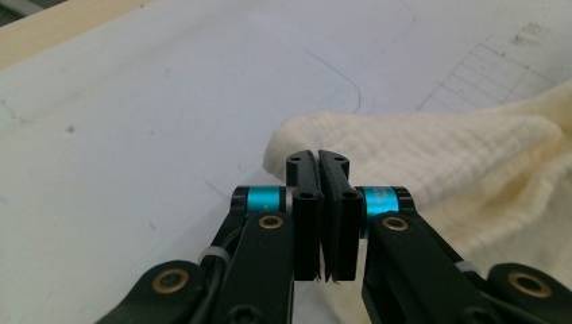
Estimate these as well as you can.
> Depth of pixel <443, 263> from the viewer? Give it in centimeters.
Relative to the camera, pixel <443, 263> sits at a depth of 6 cm.
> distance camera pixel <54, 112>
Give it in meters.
In this image, the depth of pixel <54, 112> is roughly 0.22 m.
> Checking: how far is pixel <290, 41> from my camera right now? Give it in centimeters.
From the viewpoint of this photo, pixel <290, 41> is 27 cm away.
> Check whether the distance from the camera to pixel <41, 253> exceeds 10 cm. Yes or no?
Yes
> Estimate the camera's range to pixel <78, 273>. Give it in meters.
Pixel <78, 273> is at a depth of 0.16 m.
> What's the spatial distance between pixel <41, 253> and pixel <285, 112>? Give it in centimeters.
Taking depth into account, pixel <41, 253> and pixel <285, 112> are 18 cm apart.
